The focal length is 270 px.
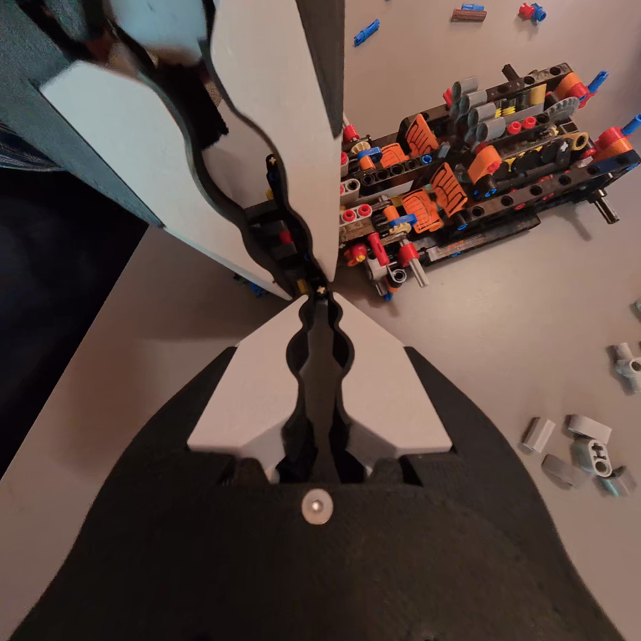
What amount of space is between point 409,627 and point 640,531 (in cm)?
16.5

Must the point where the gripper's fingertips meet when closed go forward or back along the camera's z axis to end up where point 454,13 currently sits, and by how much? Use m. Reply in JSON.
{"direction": "forward", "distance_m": 0.048}

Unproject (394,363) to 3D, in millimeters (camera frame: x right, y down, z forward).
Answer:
(24, 14, 88)

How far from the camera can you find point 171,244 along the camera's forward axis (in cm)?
18.4

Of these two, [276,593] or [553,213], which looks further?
[553,213]

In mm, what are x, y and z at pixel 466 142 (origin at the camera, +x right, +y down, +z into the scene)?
(68, -84, 126)

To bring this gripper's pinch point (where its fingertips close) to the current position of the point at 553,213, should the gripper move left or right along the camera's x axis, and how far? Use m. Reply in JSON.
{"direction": "right", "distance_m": 0.139}

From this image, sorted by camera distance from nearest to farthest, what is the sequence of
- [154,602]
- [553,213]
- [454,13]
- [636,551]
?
[154,602]
[636,551]
[553,213]
[454,13]

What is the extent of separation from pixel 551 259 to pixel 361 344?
139 millimetres

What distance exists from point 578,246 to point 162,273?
0.256 m

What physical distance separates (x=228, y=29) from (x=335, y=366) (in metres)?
0.134

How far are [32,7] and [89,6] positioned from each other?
0.012 meters

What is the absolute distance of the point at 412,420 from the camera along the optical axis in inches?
2.74

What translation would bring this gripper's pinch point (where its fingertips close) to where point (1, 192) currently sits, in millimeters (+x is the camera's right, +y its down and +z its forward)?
(-199, -65, 15)

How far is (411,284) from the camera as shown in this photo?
6.31 inches

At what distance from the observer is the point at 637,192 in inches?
6.24

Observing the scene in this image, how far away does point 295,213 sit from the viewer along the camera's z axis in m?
0.100

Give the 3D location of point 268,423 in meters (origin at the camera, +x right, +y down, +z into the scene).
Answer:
(-0.013, 0.026, 0.068)

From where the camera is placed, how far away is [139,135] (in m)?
0.076

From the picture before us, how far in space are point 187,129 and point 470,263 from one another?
0.153 m

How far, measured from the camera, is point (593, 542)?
0.400ft

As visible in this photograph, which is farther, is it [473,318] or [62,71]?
[473,318]

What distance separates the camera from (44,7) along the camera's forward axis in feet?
0.207

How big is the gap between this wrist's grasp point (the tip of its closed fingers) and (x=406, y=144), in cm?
9.9

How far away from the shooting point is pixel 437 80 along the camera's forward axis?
0.635 ft

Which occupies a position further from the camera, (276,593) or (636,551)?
(636,551)

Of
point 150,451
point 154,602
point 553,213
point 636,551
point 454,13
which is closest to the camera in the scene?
point 154,602
